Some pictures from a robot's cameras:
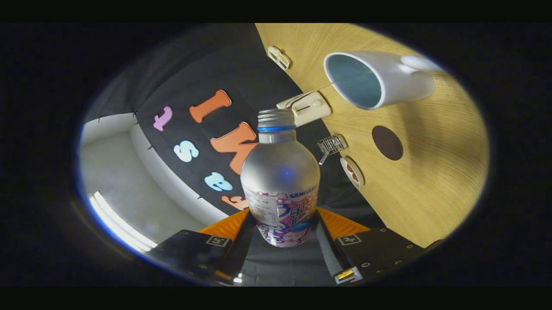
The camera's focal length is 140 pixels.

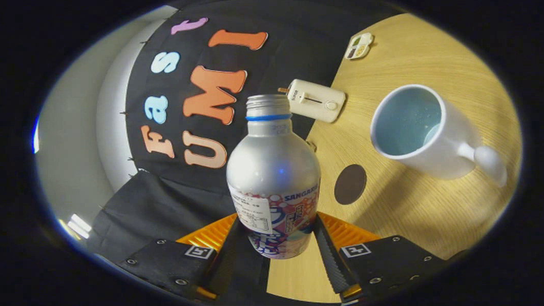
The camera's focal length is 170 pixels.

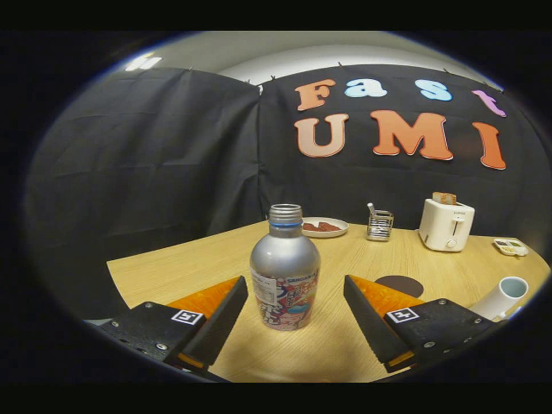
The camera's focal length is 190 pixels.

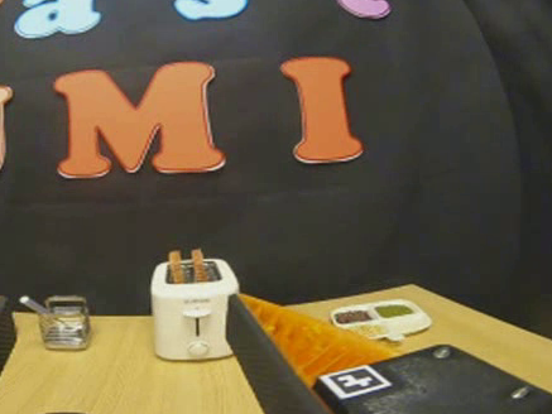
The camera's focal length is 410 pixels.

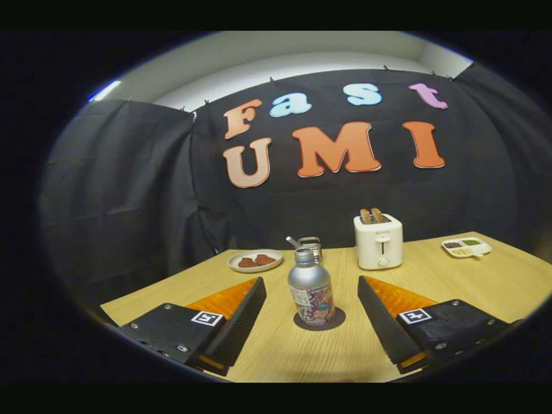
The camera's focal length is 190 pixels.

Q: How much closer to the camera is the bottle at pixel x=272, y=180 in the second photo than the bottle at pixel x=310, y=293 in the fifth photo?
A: 17.4 cm
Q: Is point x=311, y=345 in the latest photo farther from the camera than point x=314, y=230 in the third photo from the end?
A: no
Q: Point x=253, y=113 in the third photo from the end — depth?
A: 128.7 cm
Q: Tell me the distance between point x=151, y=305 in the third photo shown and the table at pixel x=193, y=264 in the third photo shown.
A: 36.6 cm
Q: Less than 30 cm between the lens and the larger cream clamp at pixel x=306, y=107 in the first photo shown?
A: no
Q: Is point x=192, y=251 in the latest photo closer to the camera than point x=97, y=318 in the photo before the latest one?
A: no
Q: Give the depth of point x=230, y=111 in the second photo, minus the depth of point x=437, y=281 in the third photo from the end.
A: 62.8 cm
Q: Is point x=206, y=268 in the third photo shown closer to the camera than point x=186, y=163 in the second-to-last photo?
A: yes
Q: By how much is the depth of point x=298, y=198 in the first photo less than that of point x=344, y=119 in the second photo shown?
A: 32.5 cm
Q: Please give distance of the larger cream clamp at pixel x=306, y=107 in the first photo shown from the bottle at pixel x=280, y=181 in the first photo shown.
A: 42.5 cm
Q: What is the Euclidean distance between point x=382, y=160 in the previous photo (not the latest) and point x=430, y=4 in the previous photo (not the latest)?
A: 51.9 cm
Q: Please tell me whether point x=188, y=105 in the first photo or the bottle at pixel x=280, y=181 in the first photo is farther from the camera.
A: point x=188, y=105 in the first photo
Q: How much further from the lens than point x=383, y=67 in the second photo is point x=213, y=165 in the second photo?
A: 92.3 cm
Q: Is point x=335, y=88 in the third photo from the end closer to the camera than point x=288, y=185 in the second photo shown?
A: no
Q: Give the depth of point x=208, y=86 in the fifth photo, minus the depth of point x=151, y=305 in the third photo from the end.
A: 115.1 cm
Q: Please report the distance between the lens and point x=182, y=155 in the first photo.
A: 87.9 cm
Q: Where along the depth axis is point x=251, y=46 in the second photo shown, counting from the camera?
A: 62.8 cm
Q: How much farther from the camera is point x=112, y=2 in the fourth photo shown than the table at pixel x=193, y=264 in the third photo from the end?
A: 45.4 cm
